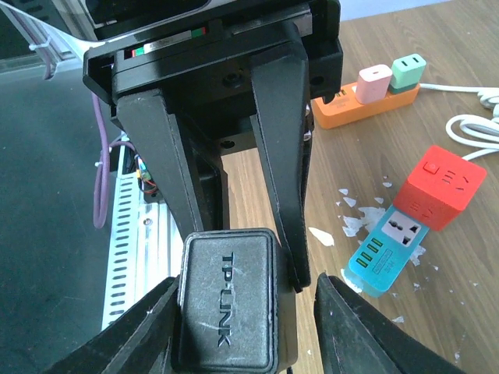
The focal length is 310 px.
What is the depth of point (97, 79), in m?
0.116
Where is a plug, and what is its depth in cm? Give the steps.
Location: (442, 183)
Endpoints: (419, 221), (459, 156)
Size in pixels = √((459 - 419)² + (221 - 156)²) = 76 px
Real size ≈ 8.1 cm
Distance = focal length × real size / size in pixels = 310 × 8.1 / 76 = 33.0 cm
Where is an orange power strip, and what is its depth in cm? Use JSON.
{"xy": [344, 111], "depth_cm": 45.1}
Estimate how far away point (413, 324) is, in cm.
32.8
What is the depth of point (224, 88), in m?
0.114
